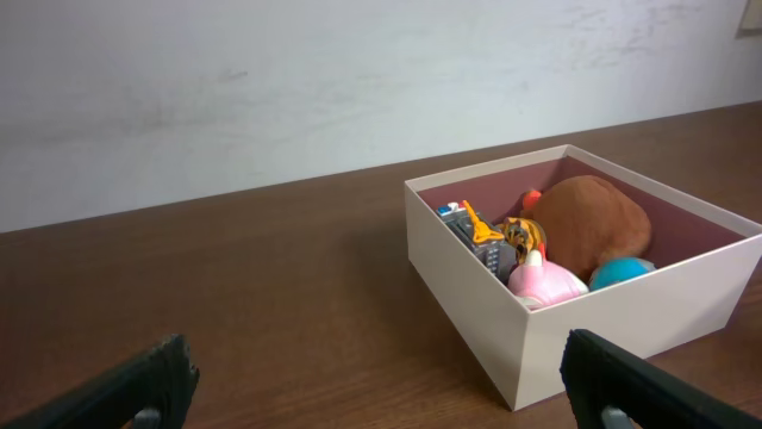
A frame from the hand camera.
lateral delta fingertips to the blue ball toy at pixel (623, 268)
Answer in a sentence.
Relative to the jaws, the side-to-side position of the blue ball toy at pixel (623, 268) is 7.2 inches right.
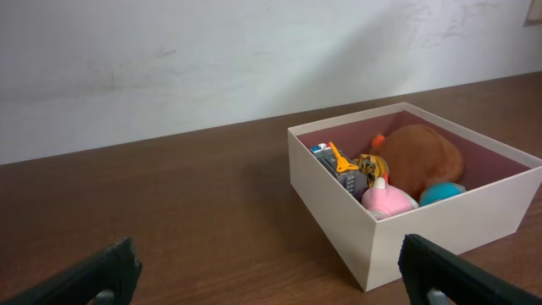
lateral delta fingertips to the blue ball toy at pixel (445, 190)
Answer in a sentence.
Relative to the jaws, the side-to-side position of the blue ball toy at pixel (445, 190) is 7.2 inches right.
